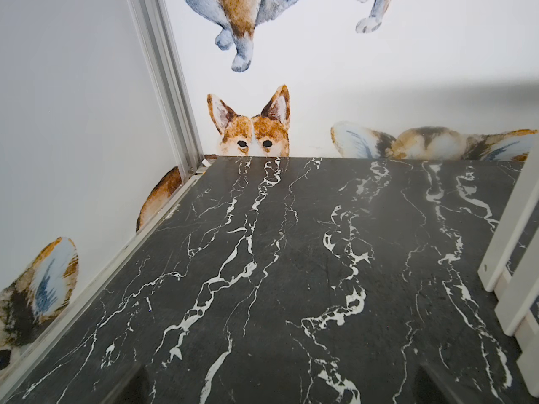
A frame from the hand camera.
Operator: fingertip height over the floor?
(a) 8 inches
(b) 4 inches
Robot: (b) 4 inches
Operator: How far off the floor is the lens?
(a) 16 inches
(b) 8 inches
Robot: (b) 8 inches
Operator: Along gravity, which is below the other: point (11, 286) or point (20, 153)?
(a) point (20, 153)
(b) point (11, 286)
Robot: (b) point (11, 286)
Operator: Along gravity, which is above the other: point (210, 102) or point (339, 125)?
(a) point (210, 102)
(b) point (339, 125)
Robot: (a) point (210, 102)
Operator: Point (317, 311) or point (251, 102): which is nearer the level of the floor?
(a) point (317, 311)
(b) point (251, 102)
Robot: (a) point (317, 311)
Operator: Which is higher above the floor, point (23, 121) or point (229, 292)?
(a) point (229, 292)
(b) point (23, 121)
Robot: (b) point (23, 121)
